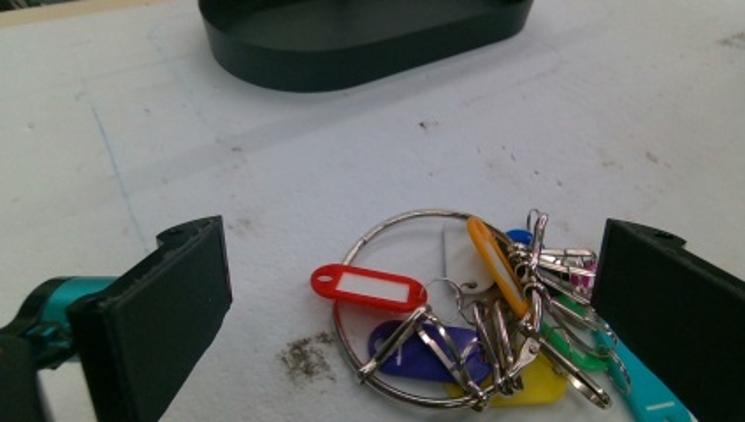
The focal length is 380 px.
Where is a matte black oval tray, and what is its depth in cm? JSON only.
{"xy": [322, 53], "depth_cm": 23.8}
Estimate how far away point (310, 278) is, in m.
0.17
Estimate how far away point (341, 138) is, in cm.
23.1
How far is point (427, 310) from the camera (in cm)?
14.7
